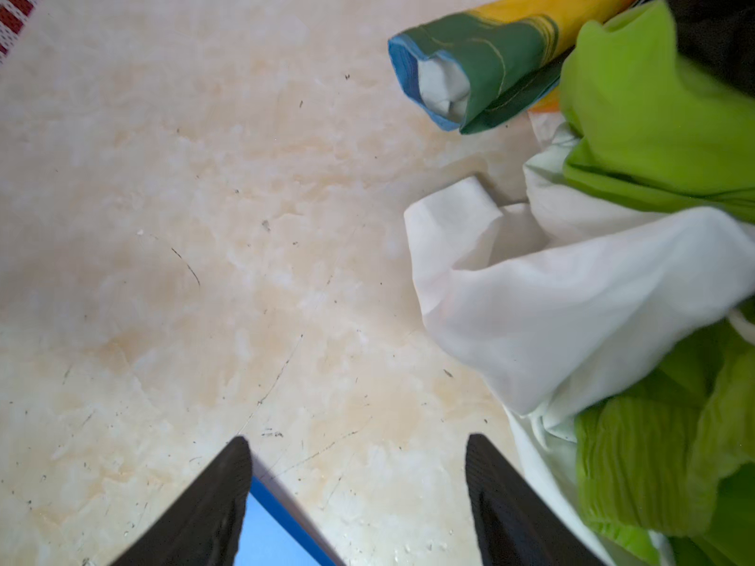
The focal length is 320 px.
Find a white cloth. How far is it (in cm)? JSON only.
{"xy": [565, 287], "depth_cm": 11.8}
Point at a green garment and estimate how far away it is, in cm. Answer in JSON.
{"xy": [681, 144], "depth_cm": 11.7}
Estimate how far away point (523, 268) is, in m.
0.12
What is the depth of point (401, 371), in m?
0.22
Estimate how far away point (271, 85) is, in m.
0.30
